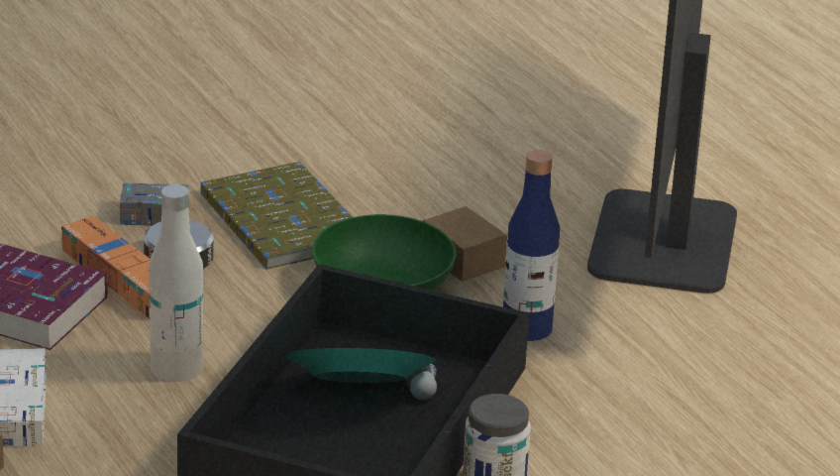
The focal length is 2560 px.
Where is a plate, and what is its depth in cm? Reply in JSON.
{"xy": [360, 364], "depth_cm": 279.4}
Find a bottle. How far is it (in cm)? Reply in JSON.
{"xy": [175, 294], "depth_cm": 284.4}
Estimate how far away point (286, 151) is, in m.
3.382
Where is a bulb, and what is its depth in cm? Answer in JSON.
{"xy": [424, 383], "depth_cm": 286.7}
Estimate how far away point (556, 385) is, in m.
2.927
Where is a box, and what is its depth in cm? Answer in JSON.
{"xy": [110, 259], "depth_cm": 305.9}
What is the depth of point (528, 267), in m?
2.954
